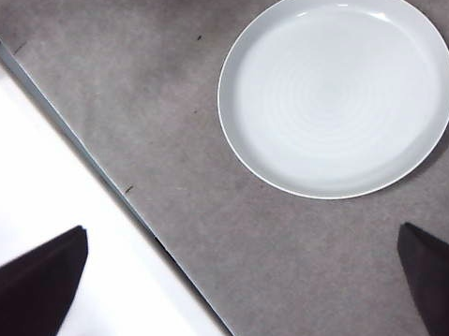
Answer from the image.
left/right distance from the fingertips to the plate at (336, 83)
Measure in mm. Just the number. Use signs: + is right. 77
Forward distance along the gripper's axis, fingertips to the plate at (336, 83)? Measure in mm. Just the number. 240
